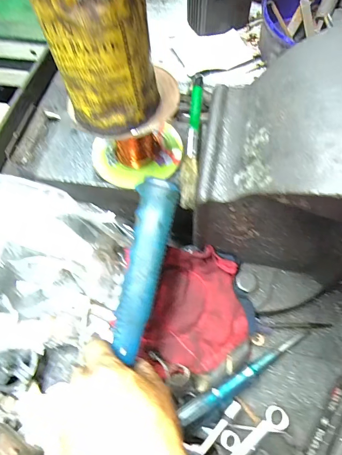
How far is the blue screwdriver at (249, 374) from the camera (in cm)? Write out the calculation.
Edges: (179, 419), (306, 335)
True size across the line of sight ~ 17.1 cm
Size in the image = sqrt((306 - 179)**2 + (419 - 335)**2) = 152 px
Focal length ~ 320 px
Depth = focal length * true size / size in the image = 320 * 17.1 / 152 = 36.0 cm
